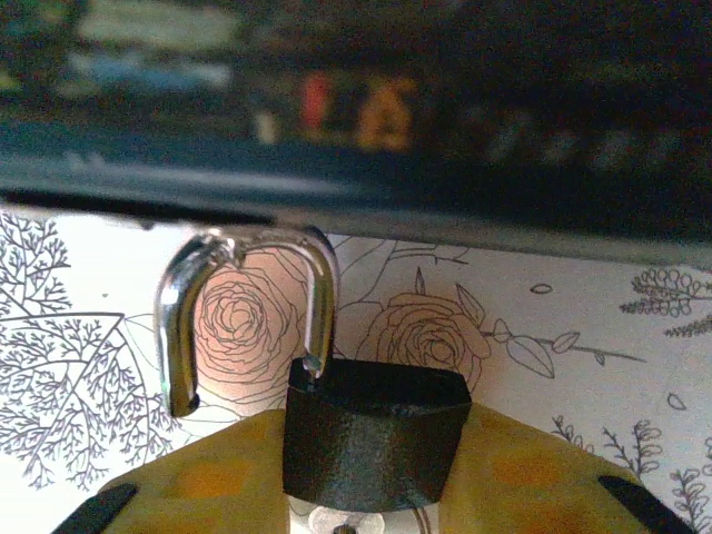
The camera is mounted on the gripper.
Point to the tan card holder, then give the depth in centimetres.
No tan card holder in this image

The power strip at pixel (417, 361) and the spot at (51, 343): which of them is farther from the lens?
No power strip in view

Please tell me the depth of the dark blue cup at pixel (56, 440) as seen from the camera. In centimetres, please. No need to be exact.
Not in frame

